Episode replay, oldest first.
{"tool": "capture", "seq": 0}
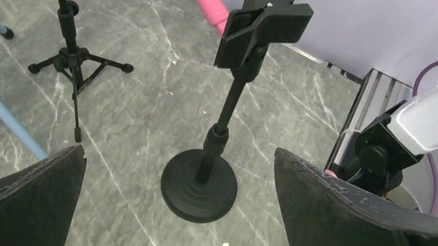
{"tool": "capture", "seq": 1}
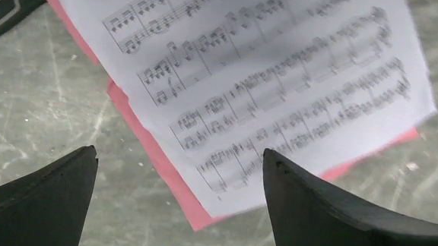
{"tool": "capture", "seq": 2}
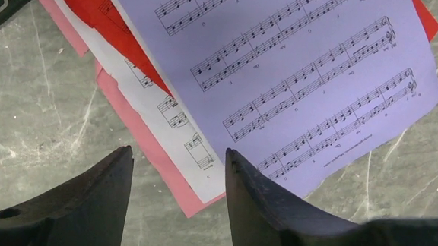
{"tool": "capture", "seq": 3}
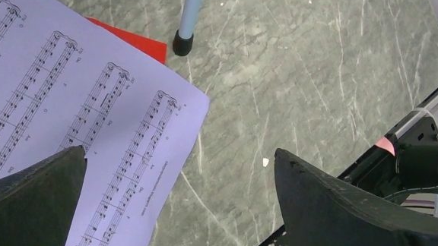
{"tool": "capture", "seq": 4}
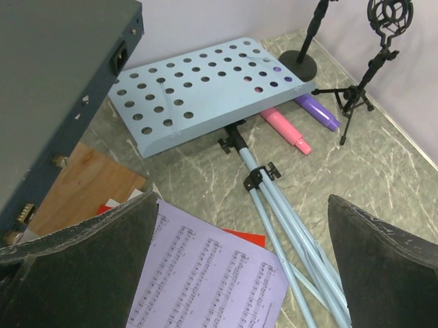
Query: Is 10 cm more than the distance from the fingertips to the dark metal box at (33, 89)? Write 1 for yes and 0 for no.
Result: 0
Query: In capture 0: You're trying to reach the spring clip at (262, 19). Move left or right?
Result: Right.
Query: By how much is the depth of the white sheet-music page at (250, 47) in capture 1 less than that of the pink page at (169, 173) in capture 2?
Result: 4.9 cm.
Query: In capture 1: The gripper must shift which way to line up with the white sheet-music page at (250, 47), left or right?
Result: Right.
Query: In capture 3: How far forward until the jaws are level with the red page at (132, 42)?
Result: 17.3 cm.
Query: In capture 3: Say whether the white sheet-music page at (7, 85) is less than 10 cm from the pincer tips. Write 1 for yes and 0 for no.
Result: 0
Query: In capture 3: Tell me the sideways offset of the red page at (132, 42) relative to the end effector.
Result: 5.2 cm left.
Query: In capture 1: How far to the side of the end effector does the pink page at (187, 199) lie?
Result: 0.2 cm right.
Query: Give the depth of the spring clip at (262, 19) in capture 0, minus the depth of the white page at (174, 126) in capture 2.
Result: -6.9 cm.
